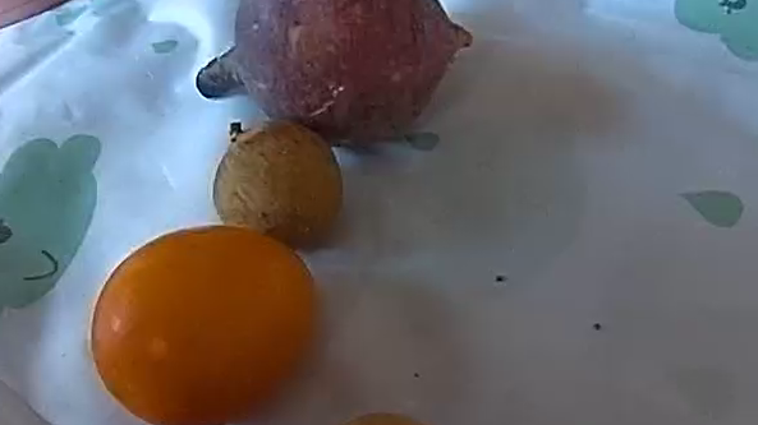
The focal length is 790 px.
Would moving the orange fruit near [203, 318] left or right bring it to the horizontal centre of the image?
=> Right
Is the orange fruit near [203, 318] too big across to fit between gripper fingers set to 17 mm? Answer yes or no.
=> Yes
